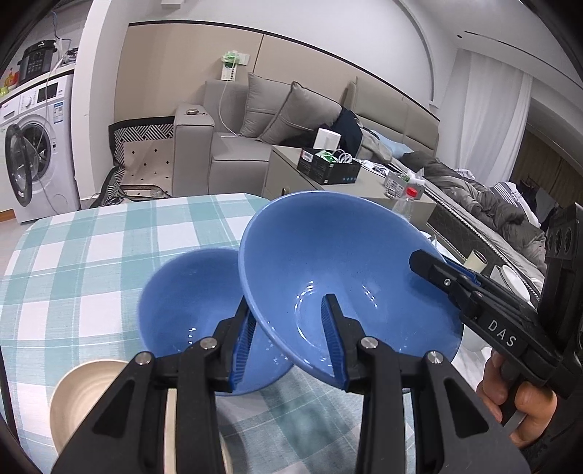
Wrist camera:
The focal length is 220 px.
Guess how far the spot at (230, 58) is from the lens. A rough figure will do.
112 centimeters from the camera.

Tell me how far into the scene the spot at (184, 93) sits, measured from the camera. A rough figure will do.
Its depth is about 122 centimeters.

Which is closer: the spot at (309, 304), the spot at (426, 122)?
That would be the spot at (309, 304).

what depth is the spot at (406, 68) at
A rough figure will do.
Looks like 174 centimeters.

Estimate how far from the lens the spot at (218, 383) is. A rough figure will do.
That's 6 centimeters.

